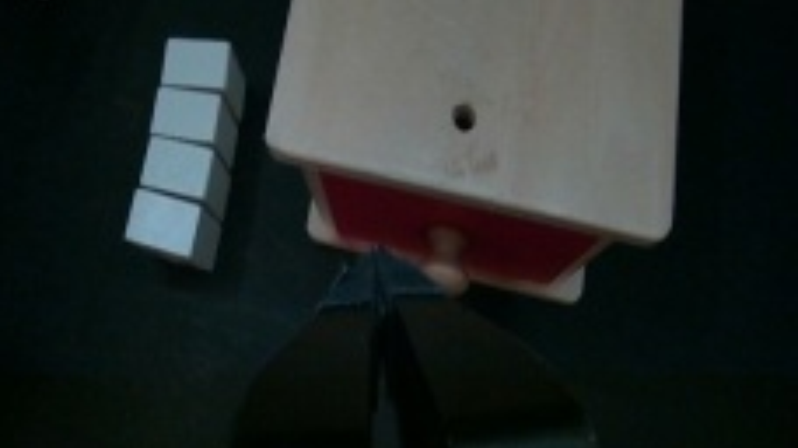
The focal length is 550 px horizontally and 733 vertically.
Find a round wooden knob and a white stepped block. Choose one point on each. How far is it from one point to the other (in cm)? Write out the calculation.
Round wooden knob: at (446, 264), depth ≈ 24.2 cm
White stepped block: at (169, 166), depth ≈ 29.6 cm
Gap across the image ≈ 14.4 cm
Depth gap = 29.6 − 24.2 = 5.4 cm
Straight-line distance = √(gap across the image² + depth gap²) = √(14.4² + 5.4²) = 15.4 cm
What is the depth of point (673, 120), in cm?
20.0
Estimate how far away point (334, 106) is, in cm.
21.2
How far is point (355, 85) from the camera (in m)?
0.213
